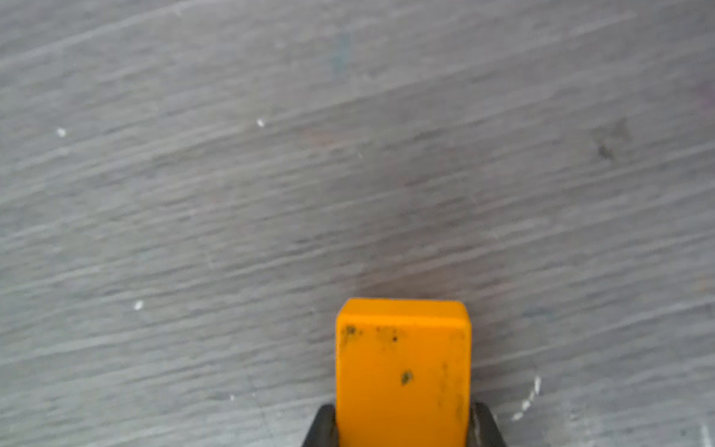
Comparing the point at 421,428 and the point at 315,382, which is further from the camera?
the point at 315,382

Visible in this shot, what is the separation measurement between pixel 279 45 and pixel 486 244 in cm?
6.9

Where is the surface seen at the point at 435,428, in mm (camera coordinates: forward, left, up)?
(82, -16, -38)

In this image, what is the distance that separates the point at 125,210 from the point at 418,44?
86mm

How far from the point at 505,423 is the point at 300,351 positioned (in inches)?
2.10

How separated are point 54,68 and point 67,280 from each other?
0.053 meters

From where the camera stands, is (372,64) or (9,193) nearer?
(372,64)

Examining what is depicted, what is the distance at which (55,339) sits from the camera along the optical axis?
0.123 meters

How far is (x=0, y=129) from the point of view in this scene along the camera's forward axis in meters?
0.121

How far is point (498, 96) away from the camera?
0.297 ft

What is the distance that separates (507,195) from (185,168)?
82 millimetres

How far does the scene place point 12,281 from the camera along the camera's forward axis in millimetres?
124

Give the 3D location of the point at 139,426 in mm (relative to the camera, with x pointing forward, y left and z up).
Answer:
(120, 57, -50)

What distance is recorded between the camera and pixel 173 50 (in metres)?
0.108

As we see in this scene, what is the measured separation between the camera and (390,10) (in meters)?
0.094

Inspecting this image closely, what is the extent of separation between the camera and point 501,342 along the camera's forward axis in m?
0.096

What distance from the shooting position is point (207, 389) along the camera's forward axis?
0.375ft

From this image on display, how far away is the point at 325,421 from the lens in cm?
8.9

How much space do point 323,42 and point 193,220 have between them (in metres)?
0.054

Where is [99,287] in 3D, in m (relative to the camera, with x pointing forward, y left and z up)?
(0.119, 0.068, -0.015)

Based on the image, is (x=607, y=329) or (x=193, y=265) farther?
(x=193, y=265)
